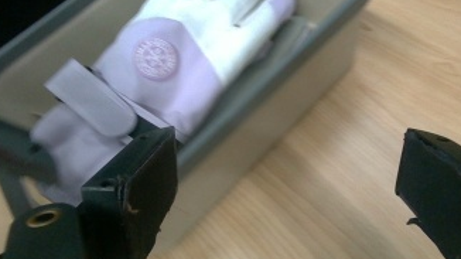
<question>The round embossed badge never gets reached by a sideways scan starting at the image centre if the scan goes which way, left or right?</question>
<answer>right</answer>
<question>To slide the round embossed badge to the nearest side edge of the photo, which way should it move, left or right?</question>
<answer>left</answer>
